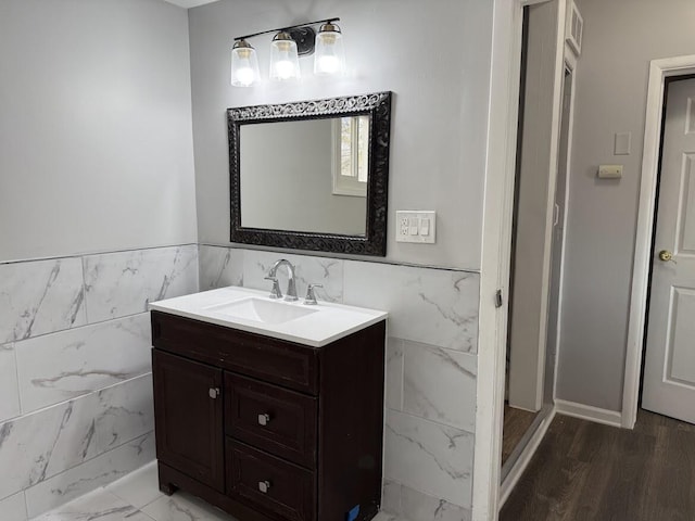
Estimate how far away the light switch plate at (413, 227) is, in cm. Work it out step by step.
Endpoints: (395, 227), (436, 227)
Real span: about 15.8 cm
Span in the image = 436 - 395 = 41 px
Focal length: about 500 px
Depth = focal length * real span / span in the image = 500 * 15.8 / 41 = 192.7 cm
